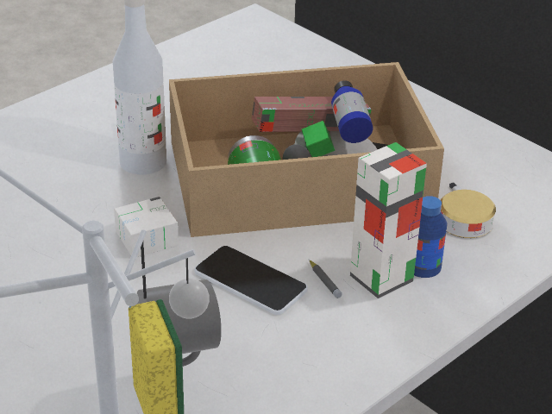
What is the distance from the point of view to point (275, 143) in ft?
6.522

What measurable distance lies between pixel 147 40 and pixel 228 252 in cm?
34.5

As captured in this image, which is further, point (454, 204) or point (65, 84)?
point (65, 84)

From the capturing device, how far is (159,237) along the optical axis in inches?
68.62

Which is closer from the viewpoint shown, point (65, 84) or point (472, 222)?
point (472, 222)

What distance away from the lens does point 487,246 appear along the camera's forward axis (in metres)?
1.782

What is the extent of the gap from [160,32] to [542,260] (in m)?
2.616

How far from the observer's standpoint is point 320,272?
1.709 metres

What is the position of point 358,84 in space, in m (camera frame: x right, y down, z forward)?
(0.136, -0.202, 1.982)

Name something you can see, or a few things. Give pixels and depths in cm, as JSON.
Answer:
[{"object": "cube", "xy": [317, 140], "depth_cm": 186.5}, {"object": "can", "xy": [467, 213], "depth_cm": 178.8}]

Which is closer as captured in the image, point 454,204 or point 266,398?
point 266,398

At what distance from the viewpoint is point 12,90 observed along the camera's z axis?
12.537ft

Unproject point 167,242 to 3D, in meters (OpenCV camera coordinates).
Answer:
(-0.159, 0.052, 1.756)

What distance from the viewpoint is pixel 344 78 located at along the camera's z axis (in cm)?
196.9

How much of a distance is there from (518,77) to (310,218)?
567 mm

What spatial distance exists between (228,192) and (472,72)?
0.679 m

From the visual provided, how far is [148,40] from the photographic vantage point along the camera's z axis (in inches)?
71.01

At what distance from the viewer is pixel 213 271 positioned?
1.710m
